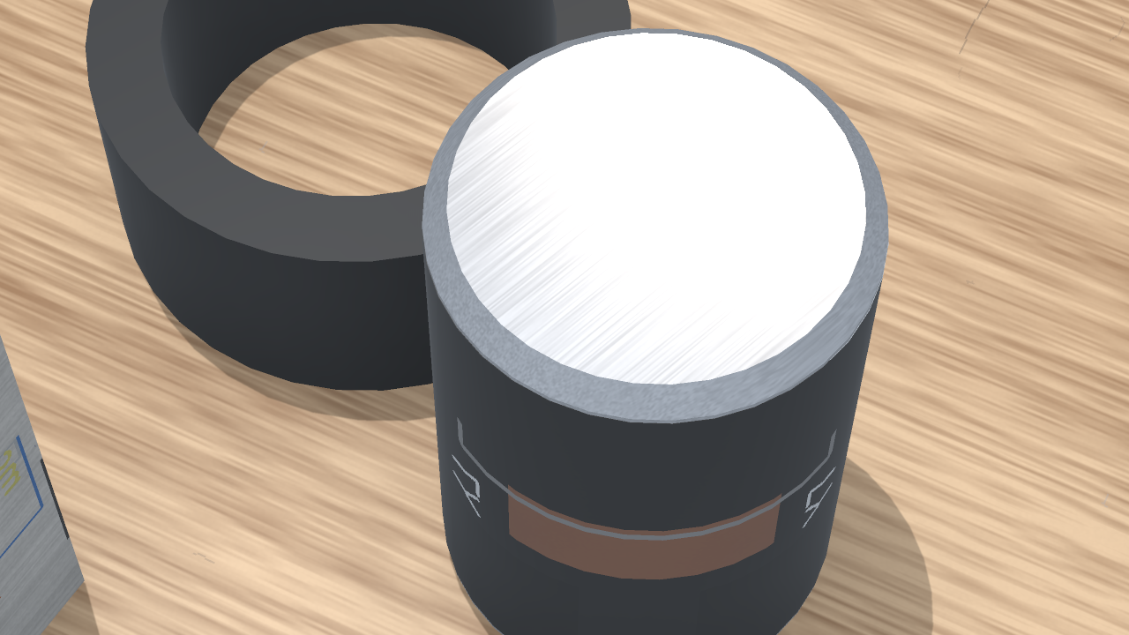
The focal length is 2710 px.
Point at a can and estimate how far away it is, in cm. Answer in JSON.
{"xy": [647, 334], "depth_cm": 41.3}
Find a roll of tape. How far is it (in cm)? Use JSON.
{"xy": [259, 236], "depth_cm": 49.5}
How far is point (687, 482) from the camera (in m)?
0.428
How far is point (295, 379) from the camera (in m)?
0.533
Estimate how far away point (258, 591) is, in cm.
51.1
